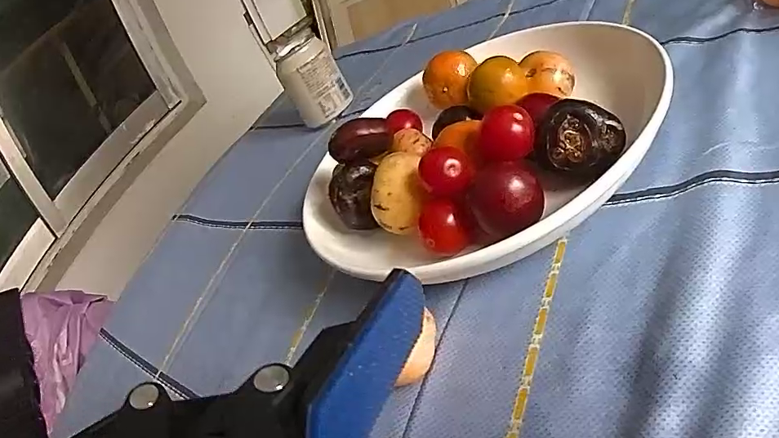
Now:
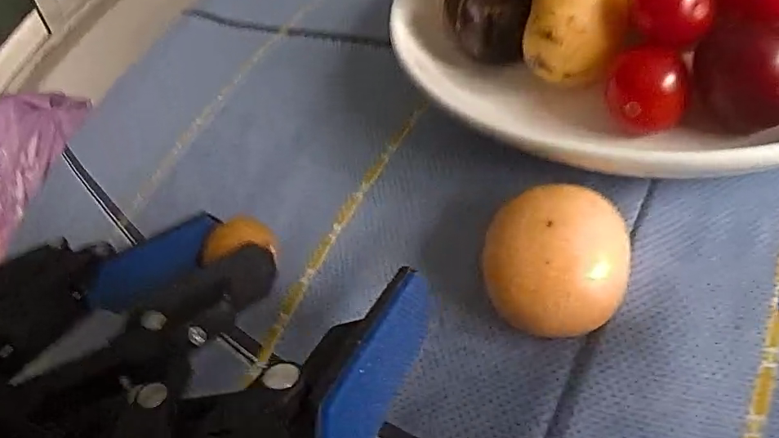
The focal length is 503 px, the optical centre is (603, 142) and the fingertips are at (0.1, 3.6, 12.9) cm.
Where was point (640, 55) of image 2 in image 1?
[431, 208]
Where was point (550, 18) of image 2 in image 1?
[378, 196]
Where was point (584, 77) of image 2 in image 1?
[411, 227]
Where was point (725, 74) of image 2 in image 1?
[479, 206]
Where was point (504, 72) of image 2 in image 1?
[377, 232]
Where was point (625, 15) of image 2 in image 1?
[424, 181]
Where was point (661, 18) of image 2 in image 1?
[434, 182]
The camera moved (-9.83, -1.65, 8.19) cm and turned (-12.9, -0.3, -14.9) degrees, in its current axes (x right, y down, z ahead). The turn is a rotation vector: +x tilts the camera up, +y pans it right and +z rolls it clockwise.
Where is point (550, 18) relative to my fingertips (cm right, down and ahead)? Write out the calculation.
Match in image 1: (378, 196)
Lens distortion: too large to triangulate
Depth ≈ 17.2 cm
Right of the camera = (x - centre x) * depth / focal length = (550 - 603) * 17.2 / 503 = -1.8 cm
Down from the camera = (y - centre y) * depth / focal length = (18 - 142) * 17.2 / 503 = -4.2 cm
Offset = (right, down, depth) - fingertips = (-1.8, -4.2, 17.2) - (0.1, 3.6, 12.9) = (-1.9, -7.8, 4.3) cm
Between the fingers? no
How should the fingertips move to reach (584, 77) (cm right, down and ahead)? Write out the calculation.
Match in image 1: (411, 227)
Lens distortion: too large to triangulate
Depth ≈ 18.1 cm
Right of the camera = (x - centre x) * depth / focal length = (584 - 603) * 18.1 / 503 = -0.7 cm
Down from the camera = (y - centre y) * depth / focal length = (77 - 142) * 18.1 / 503 = -2.3 cm
Offset = (right, down, depth) - fingertips = (-0.7, -2.3, 18.1) - (0.1, 3.6, 12.9) = (-0.8, -5.9, 5.2) cm
Between the fingers? no
